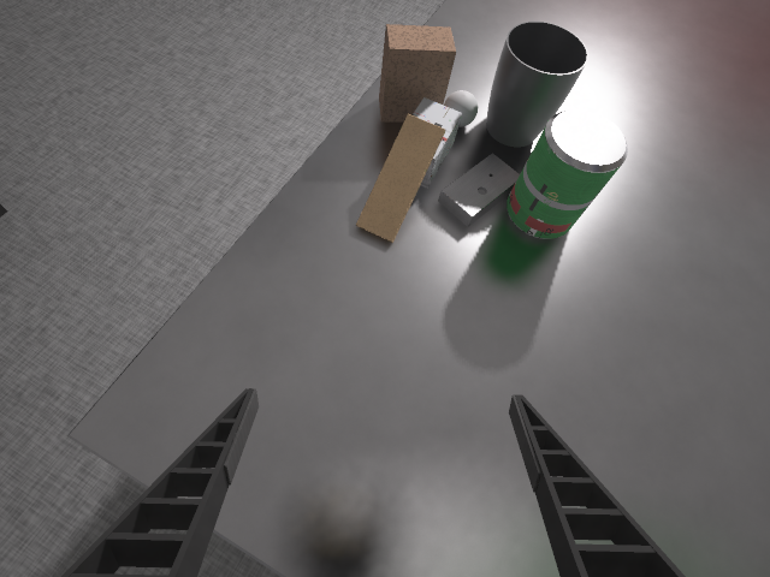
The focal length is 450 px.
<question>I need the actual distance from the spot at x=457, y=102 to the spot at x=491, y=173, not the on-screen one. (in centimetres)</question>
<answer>9.3</answer>
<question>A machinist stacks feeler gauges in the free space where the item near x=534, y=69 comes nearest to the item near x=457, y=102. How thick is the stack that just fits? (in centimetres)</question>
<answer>1.2</answer>
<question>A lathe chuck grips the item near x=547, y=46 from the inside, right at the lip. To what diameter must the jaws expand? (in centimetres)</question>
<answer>8.1</answer>
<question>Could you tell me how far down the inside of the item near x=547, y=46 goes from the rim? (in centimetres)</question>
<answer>9.7</answer>
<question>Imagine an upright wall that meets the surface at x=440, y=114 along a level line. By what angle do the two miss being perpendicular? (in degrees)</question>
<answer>0</answer>
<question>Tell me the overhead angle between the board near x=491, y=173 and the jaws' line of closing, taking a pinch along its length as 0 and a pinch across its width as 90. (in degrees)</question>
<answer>45</answer>
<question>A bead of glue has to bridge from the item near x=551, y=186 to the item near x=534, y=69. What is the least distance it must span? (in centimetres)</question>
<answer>4.8</answer>
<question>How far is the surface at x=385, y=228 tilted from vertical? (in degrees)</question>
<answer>60</answer>
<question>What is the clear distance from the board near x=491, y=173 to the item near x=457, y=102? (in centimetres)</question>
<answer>5.1</answer>
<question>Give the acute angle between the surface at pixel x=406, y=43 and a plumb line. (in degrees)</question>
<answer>89</answer>
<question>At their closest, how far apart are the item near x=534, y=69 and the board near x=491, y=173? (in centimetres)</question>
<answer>3.5</answer>
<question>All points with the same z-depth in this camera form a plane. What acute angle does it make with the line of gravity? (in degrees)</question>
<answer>62</answer>
